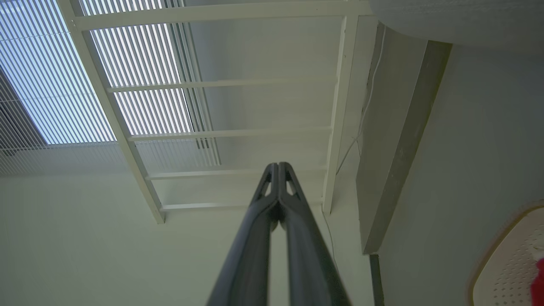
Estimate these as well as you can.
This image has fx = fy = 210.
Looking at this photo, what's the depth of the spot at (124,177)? 1.104 m
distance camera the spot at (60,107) 1.017 m
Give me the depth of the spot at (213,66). 0.825 m
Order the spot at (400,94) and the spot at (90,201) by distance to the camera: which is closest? The spot at (400,94)
